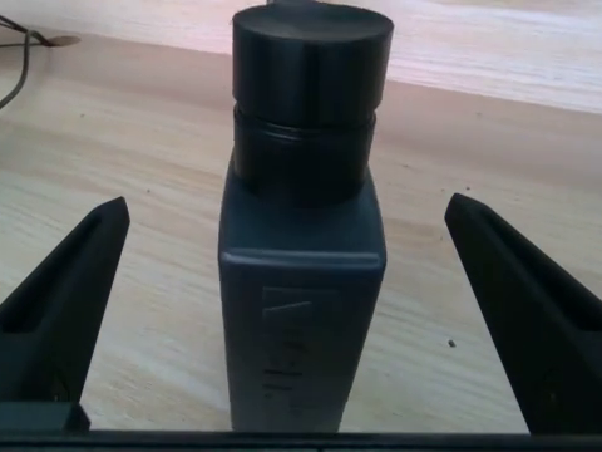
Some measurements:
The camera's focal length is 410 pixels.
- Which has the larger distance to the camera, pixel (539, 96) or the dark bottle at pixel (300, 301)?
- Pixel (539, 96).
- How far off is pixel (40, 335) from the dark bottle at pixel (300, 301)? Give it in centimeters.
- 4.9 centimeters.
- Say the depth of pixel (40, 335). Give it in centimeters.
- 6.9 centimeters.
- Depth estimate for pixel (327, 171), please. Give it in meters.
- 0.084 meters.
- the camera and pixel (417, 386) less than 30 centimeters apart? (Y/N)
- Y.
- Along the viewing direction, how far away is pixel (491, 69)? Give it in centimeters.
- 37.9 centimeters.
